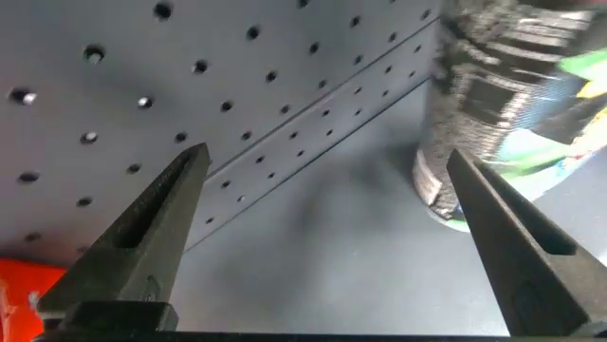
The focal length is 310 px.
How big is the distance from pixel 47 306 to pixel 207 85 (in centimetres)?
8.5

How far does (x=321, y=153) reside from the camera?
0.22 meters

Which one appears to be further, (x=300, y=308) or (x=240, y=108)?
(x=300, y=308)

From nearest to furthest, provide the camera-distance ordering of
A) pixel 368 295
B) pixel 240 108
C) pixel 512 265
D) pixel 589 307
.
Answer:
pixel 589 307, pixel 512 265, pixel 240 108, pixel 368 295

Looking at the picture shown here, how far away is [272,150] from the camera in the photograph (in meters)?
0.18

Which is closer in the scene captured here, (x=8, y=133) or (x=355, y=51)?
(x=8, y=133)

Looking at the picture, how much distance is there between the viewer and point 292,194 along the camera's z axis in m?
0.21

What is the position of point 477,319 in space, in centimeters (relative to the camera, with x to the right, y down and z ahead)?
(9.3, 7.8, 16.8)

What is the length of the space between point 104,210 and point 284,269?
0.338 ft

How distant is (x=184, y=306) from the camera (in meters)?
0.19

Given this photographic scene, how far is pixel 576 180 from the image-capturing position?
195 mm

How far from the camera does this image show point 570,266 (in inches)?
2.90

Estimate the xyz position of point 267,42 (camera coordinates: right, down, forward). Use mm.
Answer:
(-15, -52, 123)

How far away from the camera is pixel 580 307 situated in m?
0.07

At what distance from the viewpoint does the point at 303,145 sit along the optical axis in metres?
0.19

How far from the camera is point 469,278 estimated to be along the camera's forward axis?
0.18m

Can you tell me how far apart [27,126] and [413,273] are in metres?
0.18

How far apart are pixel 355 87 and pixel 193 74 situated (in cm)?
10.0

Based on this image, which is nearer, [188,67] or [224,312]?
[188,67]

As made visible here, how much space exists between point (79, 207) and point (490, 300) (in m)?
0.21

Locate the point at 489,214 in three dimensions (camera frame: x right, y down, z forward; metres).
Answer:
(0.057, 0.012, 0.097)

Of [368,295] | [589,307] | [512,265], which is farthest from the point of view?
[368,295]
